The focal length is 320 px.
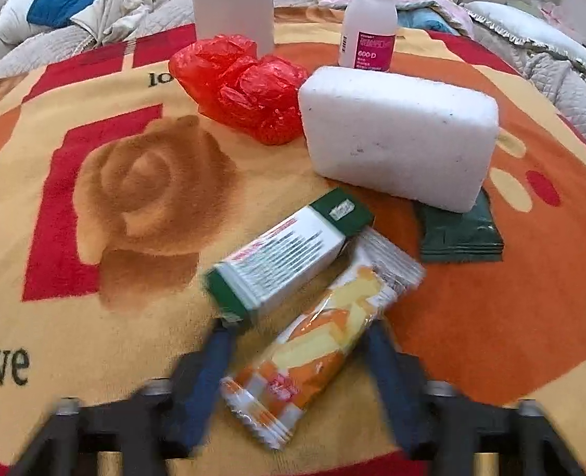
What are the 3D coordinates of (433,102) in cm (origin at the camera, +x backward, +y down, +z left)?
(-11.0, -5.4, -5.5)

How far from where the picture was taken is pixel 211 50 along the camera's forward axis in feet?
0.512

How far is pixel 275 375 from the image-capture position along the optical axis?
10.0cm

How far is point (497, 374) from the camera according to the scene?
0.361 ft

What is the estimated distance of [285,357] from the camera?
0.103 metres

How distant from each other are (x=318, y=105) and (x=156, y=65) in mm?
217

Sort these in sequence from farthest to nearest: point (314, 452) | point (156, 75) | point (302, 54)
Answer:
point (302, 54), point (156, 75), point (314, 452)

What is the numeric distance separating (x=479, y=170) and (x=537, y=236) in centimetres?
8.5

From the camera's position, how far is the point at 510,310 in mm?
128

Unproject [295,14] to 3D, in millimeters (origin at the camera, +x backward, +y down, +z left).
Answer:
(-360, -305, -3)

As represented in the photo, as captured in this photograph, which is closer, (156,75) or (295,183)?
(295,183)

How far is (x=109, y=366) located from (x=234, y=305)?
0.210 ft

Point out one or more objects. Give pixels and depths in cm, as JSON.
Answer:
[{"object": "crumpled red plastic bag", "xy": [245, 83], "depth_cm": 15.8}, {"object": "pink label", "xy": [374, 52], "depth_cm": 23.8}, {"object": "dark green sachet", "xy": [459, 234], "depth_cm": 14.4}, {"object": "white foam block", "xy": [402, 140], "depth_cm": 12.7}]

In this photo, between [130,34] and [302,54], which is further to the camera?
[130,34]

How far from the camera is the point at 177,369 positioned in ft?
0.278

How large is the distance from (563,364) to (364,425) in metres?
0.111

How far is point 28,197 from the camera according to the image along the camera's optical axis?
0.526 feet

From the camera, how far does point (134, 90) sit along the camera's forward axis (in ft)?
0.759
